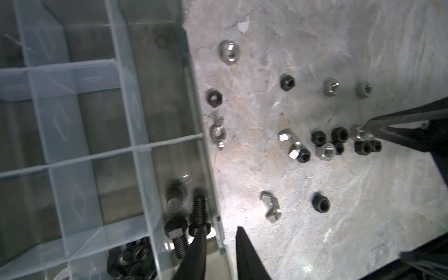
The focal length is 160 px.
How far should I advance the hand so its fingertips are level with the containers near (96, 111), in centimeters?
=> Approx. 11.8 centimetres.
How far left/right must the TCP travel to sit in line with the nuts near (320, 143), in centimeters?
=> About 15.0 centimetres to the right.
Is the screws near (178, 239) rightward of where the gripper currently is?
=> no
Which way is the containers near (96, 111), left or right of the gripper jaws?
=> I'd say left.
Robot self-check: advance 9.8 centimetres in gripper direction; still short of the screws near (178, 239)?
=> no
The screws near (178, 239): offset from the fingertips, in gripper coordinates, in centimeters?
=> Shift 4.7 centimetres to the left, 8.4 centimetres down and 5.4 centimetres forward.
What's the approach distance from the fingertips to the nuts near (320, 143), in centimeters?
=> The nuts near (320, 143): 14.5 centimetres.
